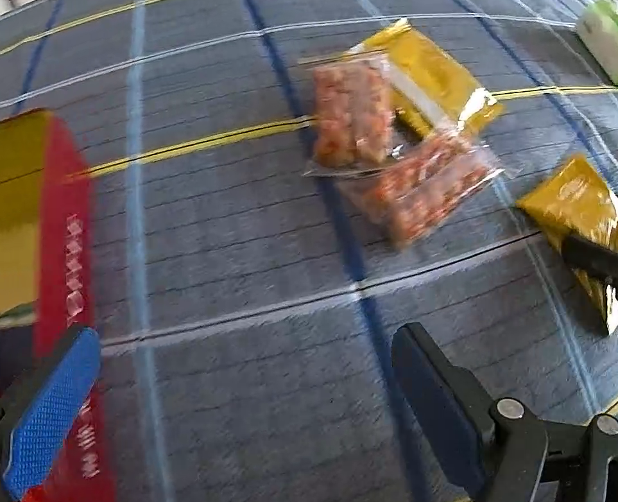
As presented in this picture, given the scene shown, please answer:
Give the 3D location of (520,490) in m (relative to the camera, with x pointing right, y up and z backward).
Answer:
(0.039, -0.042, -0.053)

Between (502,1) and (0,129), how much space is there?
47.1 centimetres

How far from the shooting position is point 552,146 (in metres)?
0.23

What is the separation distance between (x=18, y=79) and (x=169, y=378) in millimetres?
295

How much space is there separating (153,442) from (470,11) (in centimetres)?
41.8

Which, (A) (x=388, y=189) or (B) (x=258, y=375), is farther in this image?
(A) (x=388, y=189)

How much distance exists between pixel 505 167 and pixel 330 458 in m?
0.19

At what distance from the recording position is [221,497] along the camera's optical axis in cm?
13.5

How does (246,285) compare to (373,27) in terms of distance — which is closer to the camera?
(246,285)

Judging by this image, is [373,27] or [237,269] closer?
[237,269]

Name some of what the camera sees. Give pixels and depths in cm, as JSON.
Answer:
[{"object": "red tin", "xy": [68, 244], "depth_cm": 15.3}]

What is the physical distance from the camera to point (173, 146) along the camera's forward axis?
0.708 ft

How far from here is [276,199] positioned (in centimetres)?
20.0

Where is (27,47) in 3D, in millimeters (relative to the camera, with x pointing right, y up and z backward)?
(-269, 197, -276)

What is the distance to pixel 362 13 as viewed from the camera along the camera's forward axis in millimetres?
293

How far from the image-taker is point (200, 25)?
0.917 ft

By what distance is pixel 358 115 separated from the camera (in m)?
0.20

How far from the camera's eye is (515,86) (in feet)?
0.85
